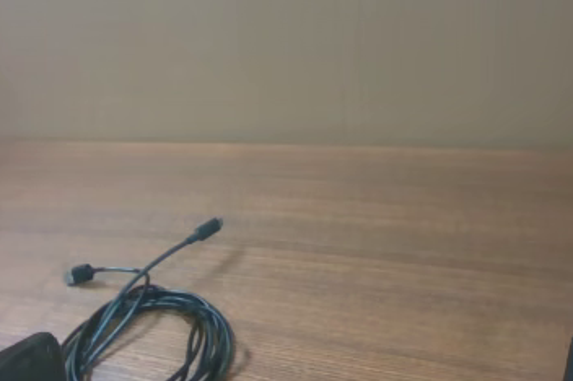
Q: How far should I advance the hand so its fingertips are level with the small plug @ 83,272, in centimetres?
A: Roughly 30.6 centimetres
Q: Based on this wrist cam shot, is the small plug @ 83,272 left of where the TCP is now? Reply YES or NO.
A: YES
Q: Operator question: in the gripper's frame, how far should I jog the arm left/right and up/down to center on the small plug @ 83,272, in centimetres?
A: 20.9 centimetres left and 20.2 centimetres down
